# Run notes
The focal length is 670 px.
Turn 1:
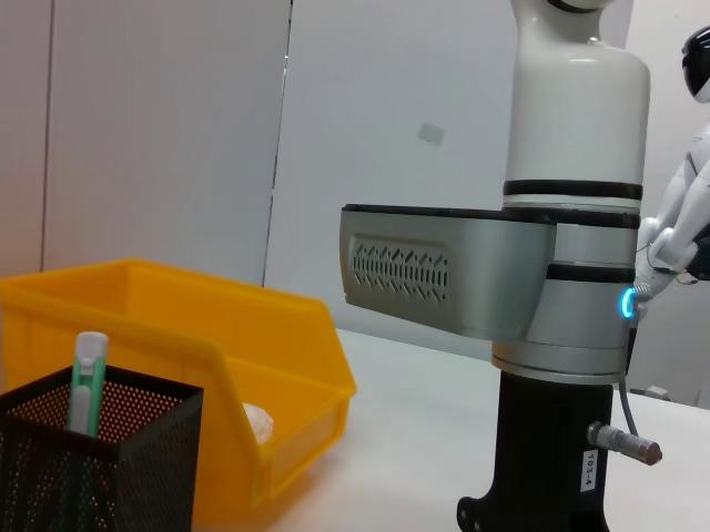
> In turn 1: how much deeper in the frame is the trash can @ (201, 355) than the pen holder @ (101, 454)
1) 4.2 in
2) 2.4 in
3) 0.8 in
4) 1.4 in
1
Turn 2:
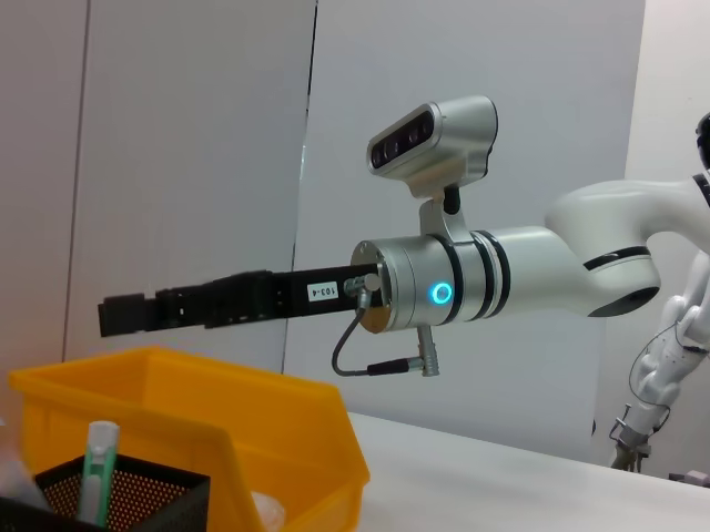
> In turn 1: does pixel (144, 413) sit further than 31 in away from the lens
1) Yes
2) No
2
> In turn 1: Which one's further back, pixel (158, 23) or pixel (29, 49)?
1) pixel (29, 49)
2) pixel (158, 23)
2
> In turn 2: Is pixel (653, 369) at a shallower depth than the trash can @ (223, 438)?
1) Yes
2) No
2
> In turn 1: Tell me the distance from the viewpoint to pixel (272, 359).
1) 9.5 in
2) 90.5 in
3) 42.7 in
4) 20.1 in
4
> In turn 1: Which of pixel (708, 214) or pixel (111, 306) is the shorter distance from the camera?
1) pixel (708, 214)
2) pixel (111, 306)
2
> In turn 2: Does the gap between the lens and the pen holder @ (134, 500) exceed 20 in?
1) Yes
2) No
2
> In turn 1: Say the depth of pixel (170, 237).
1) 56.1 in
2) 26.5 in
2
